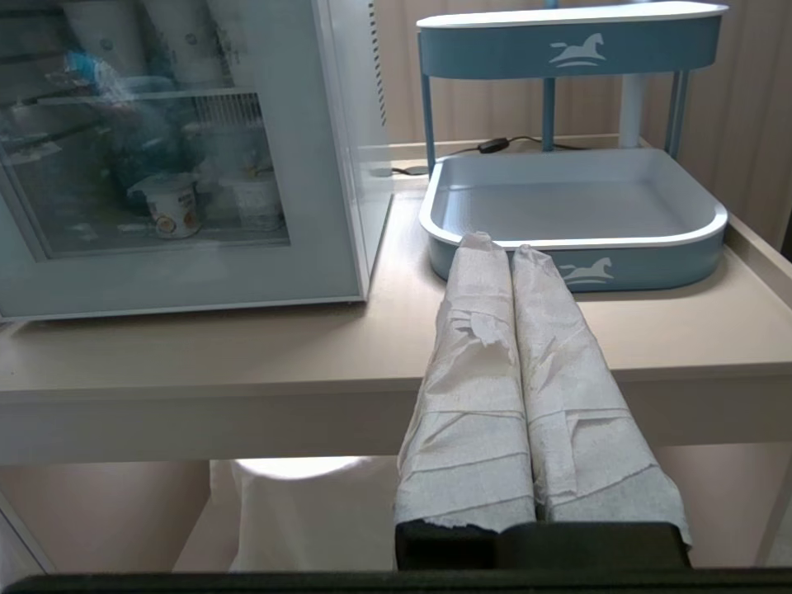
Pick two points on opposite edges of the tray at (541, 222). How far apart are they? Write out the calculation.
Physical size ≈ 32.9 cm
Edge pixels: (422, 226), (727, 216)
Apparent size = sqrt((727 - 422)^2 + (226 - 216)^2) = 305 px
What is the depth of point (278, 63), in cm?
43.4
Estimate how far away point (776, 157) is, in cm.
105.0
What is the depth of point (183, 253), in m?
0.512
